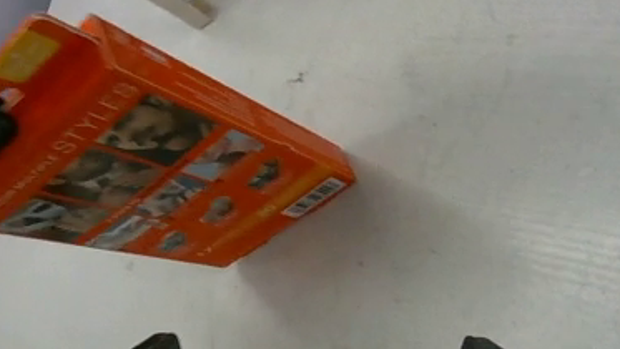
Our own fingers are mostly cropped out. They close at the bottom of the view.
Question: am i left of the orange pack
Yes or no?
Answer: no

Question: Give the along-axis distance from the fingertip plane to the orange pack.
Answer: 117 mm

